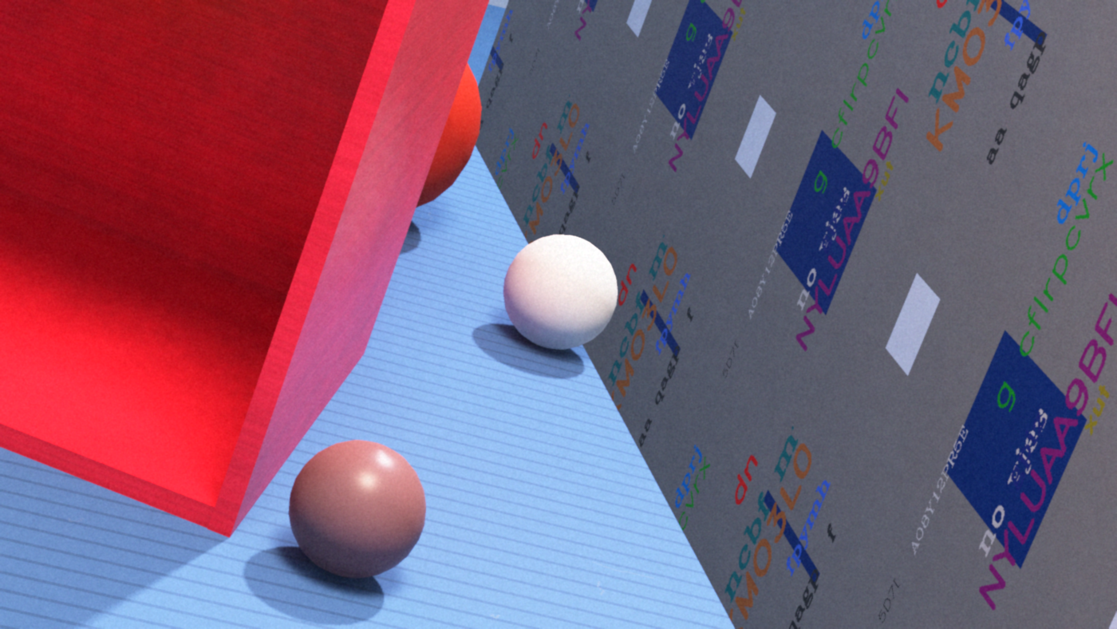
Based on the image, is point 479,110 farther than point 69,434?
Yes

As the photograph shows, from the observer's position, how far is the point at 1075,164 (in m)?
1.280

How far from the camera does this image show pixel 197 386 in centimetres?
79.0

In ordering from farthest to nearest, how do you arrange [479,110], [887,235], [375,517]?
[887,235] → [479,110] → [375,517]

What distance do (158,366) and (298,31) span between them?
5.00 inches

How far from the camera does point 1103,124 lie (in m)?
1.265

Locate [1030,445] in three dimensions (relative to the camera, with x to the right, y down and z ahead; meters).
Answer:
(0.217, 0.060, 1.253)

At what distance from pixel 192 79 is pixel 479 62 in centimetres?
316.4

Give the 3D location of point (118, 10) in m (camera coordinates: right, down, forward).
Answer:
(-0.139, -0.096, 0.863)

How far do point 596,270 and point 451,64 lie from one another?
0.146m

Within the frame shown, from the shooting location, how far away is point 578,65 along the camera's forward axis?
6.774 ft

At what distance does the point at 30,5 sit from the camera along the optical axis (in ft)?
2.843

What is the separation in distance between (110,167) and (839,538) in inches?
25.09

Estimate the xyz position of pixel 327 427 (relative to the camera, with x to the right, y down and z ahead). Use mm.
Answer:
(-69, 34, 813)

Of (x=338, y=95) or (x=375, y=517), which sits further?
(x=338, y=95)

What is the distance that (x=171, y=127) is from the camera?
871 millimetres

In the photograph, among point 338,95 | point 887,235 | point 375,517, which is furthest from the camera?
point 887,235

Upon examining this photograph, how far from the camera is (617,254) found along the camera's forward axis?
186.9 centimetres

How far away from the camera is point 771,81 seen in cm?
167.8

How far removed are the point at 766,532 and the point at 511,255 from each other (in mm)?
510

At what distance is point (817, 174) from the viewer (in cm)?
157.2

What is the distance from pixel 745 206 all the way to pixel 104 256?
2.770 ft
